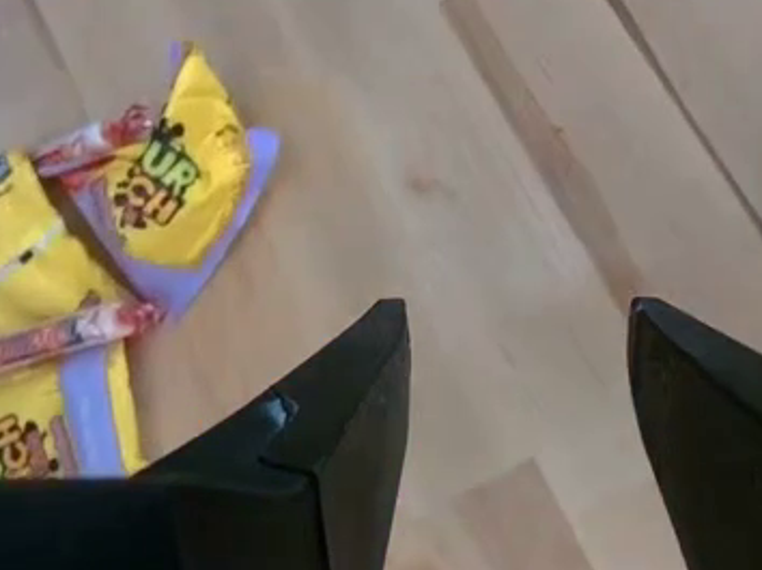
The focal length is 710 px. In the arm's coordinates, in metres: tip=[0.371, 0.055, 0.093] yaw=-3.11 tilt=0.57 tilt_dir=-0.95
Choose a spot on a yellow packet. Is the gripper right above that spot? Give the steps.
Yellow packet: at (39, 422)
Going straight down, the gripper lands at: (619, 317)
Offset right in the image ≈ -0.184 m
Offset up in the image ≈ -0.036 m
Image right, in the arm's axes = (cos(yaw), sin(yaw)) = (cos(-3.11), sin(-3.11)) = (-1.000, -0.032)
Image up, in the arm's axes = (-sin(yaw), cos(yaw)) = (0.032, -1.000)
Move = offset right · image right + offset up · image up = -0.184 · (-1.000, -0.032) + (-0.036) · (0.032, -1.000) = (0.183, 0.042) m
Target = tip + move = (0.371, 0.055) + (0.183, 0.042) = (0.554, 0.097) m
Length of the move = √(0.183² + 0.042²) = 0.188 m
Lined up (within 0.02 m)? 0.188 ≥ 0.02, so no
